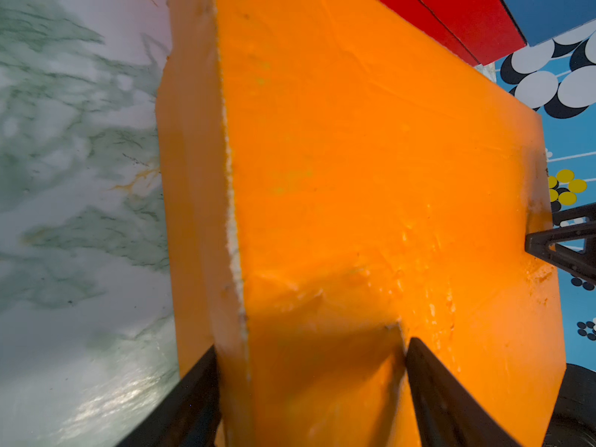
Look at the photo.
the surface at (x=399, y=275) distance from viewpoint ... 3.8 inches
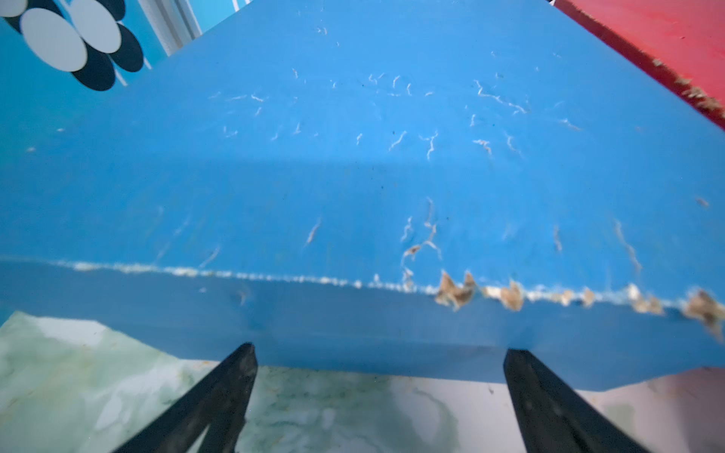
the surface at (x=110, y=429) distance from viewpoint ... 5.3 inches
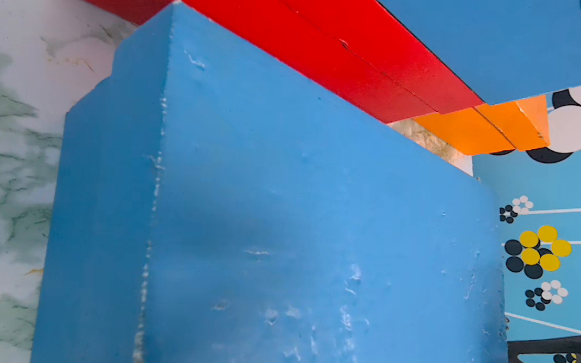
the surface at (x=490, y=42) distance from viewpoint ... 9.6 inches
